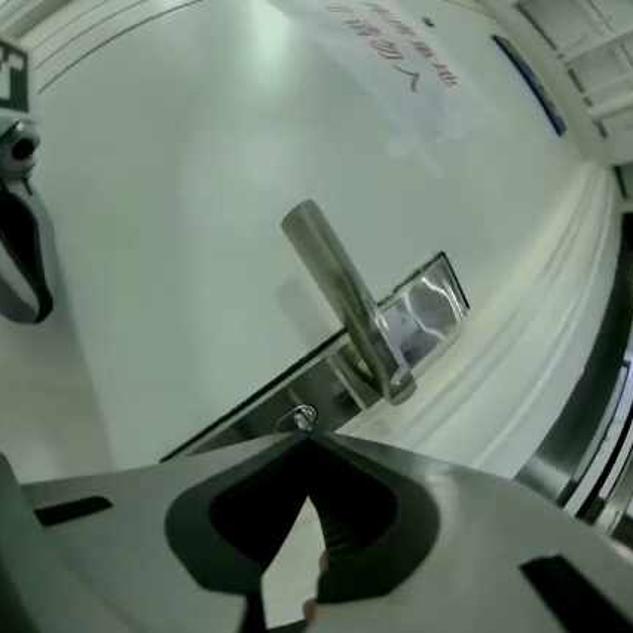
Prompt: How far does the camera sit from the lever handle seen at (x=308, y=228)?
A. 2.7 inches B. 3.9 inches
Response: B

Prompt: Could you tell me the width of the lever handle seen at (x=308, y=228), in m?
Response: 0.019 metres

